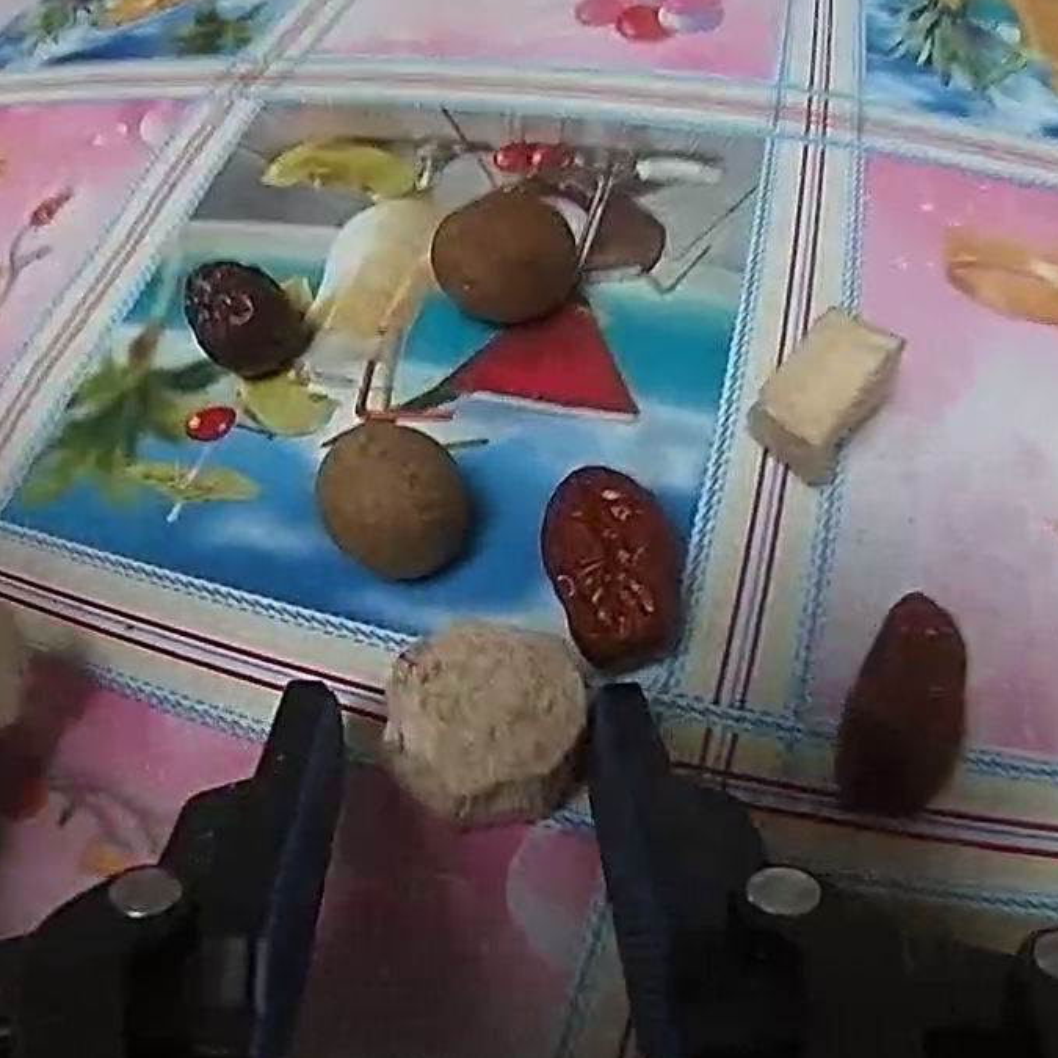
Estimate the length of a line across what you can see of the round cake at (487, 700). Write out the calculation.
Real size ≈ 2.6 cm
Edge pixels: (475, 823), (496, 621)
Apparent size = √((496 − 475)² + (823 − 621)²) = 203 px
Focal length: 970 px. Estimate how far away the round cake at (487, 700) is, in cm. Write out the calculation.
Depth = focal length × real size ÷ apparent size = 970 × 2.6 ÷ 203 = 12.4 cm
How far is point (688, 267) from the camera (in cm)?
17.7
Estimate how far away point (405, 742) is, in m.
0.115
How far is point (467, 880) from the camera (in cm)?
11.9
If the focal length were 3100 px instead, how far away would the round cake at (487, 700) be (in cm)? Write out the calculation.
Depth = focal length × real size ÷ apparent size = 3100 × 2.6 ÷ 203 = 39.7 cm
